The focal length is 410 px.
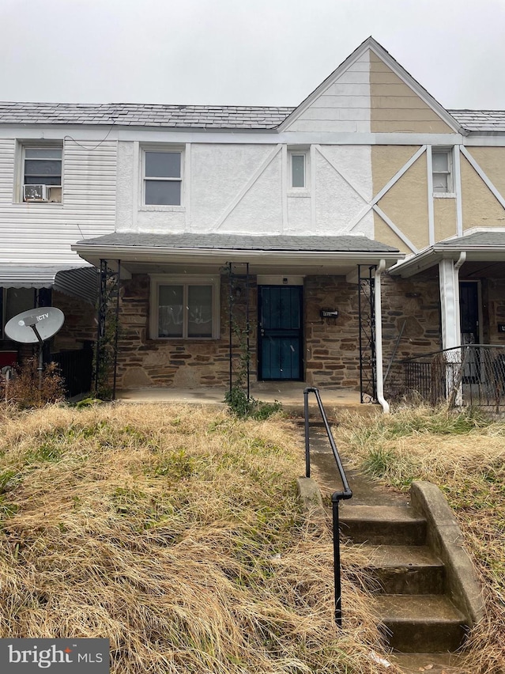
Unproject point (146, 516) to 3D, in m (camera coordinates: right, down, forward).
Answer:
(-0.83, 1.40, 3.24)

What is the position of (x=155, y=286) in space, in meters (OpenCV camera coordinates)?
(-2.18, -1.12, 9.31)

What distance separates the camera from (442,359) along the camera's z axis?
7.27 m

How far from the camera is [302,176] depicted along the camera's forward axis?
958 cm

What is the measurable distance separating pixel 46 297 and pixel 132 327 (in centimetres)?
179

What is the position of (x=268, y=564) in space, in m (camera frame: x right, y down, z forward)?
(0.11, 1.64, 3.00)

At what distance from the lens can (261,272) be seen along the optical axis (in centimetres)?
923

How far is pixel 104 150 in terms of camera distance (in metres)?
9.34

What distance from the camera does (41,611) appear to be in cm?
250

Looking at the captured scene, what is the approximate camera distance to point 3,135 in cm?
924

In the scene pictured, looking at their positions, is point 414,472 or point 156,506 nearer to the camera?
point 156,506

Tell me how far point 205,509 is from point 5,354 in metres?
7.19

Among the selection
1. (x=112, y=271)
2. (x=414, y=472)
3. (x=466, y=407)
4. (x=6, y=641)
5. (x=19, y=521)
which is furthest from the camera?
(x=112, y=271)

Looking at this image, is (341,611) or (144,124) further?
(144,124)

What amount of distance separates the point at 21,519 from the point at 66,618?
2.92ft

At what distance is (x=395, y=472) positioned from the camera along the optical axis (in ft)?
14.5

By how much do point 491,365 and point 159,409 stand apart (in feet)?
17.2

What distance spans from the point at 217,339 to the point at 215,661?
712cm

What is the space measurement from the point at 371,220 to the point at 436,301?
93.0 inches

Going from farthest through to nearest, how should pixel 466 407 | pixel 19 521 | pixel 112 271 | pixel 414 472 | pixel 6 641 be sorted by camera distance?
pixel 112 271 > pixel 466 407 > pixel 414 472 > pixel 19 521 > pixel 6 641

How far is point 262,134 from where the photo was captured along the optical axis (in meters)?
9.41

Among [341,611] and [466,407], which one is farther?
[466,407]

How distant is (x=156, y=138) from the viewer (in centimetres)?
933
